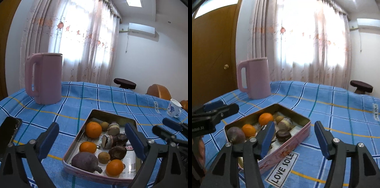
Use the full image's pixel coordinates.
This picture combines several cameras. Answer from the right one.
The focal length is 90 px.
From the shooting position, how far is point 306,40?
1170 millimetres

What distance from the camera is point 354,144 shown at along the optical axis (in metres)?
0.156

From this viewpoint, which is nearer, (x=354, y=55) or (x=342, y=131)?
(x=342, y=131)

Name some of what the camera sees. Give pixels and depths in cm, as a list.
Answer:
- dark purple fruit (235, 134): 16.7 cm
- pink kettle (254, 78): 43.0 cm
- metal tin (301, 133): 18.6 cm

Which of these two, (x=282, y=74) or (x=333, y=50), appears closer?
(x=282, y=74)

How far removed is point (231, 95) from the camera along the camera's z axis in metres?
0.458

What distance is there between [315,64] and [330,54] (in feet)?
1.624

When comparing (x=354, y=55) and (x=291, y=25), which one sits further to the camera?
(x=354, y=55)

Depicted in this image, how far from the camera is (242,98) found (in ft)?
1.552

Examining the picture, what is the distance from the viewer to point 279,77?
1.157 m

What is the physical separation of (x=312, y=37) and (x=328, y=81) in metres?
0.909

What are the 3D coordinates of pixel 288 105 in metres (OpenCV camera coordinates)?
(0.010, 0.051, 0.377)

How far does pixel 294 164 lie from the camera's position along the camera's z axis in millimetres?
140

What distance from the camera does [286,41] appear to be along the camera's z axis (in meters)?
1.019

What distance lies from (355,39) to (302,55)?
73.62 inches

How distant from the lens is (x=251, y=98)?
46.4cm

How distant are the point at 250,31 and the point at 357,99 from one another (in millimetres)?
1131

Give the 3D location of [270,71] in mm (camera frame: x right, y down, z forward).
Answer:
(-202, -284, 1090)
